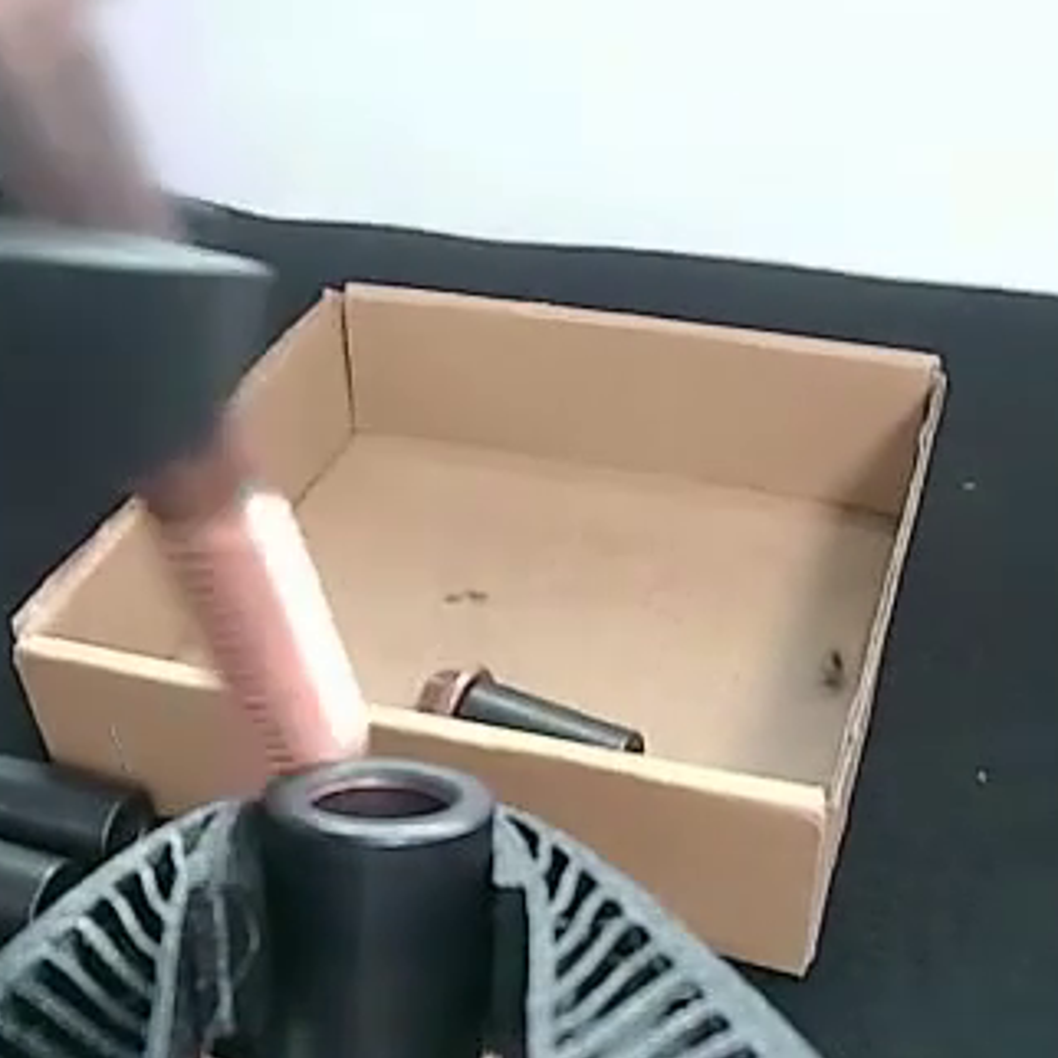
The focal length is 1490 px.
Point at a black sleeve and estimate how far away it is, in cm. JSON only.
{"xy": [376, 980], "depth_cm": 11.8}
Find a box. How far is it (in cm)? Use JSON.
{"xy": [754, 819], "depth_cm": 24.8}
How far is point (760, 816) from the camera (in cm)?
24.7
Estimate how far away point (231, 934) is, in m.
0.118
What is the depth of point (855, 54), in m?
0.442
